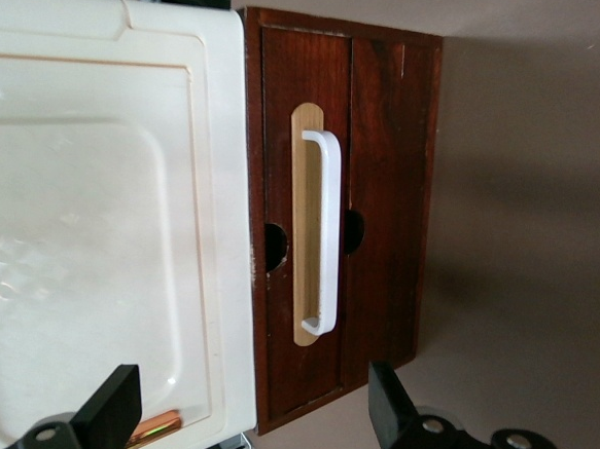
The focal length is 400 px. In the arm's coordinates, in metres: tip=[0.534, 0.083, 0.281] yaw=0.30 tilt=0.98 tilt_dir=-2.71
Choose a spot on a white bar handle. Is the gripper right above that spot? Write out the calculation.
White bar handle: pixel (327, 227)
Where the gripper would land: (557, 231)
Error right in the image ≈ -0.098 m
Error up in the image ≈ 0.007 m
Image right, in the arm's axes = (cos(yaw), sin(yaw)) = (cos(0.30), sin(0.30)) = (0.955, 0.296)
Image up, in the arm's axes = (-sin(yaw), cos(yaw)) = (-0.296, 0.955)
Move = error right · image right + error up · image up = -0.098 · (0.955, 0.296) + 0.007 · (-0.296, 0.955) = (-0.096, -0.022) m
New position = tip + move = (0.534, 0.083) + (-0.096, -0.022) = (0.438, 0.061) m
Distance to move = √((-0.096)² + (-0.022)²) = 0.098 m
Lined up (within 0.02 m)? 0.098 ≥ 0.02, so no
